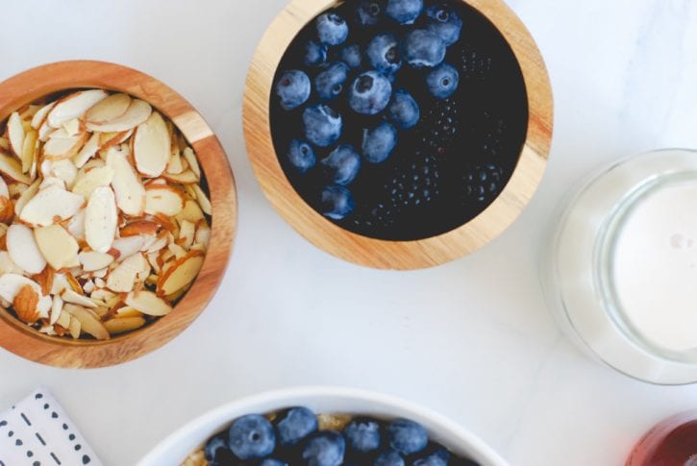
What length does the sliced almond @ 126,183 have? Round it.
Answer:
2 centimeters.
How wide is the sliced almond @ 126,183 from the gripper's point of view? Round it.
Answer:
1 centimeter.
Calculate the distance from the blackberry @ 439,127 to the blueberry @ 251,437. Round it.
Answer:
11 centimeters.
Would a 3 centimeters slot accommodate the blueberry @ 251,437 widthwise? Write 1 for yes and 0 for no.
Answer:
1
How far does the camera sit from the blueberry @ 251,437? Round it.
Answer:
40 centimeters.
